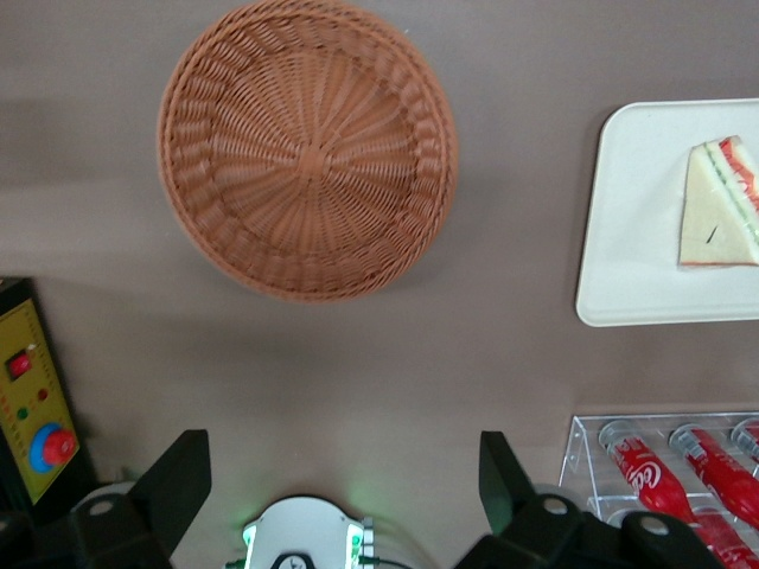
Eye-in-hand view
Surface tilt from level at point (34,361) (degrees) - 90°
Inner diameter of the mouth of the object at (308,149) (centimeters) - 27.4 cm
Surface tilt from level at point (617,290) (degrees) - 1°
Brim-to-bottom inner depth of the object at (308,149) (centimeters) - 4.7 cm
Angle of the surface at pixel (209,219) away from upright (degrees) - 32°
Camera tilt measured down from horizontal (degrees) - 67°
